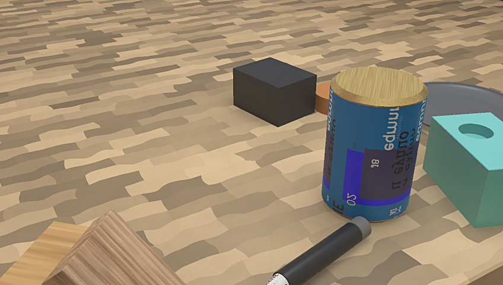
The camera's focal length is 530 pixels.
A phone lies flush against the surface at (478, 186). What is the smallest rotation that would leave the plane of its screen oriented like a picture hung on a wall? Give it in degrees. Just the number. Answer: 0
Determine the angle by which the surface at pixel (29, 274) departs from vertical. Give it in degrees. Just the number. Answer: 90
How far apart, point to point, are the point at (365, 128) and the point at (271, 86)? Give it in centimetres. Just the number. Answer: 20
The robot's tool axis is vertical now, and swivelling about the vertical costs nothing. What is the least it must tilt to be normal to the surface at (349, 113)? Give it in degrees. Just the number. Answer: 90
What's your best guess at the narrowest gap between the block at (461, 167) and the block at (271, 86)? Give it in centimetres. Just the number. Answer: 15
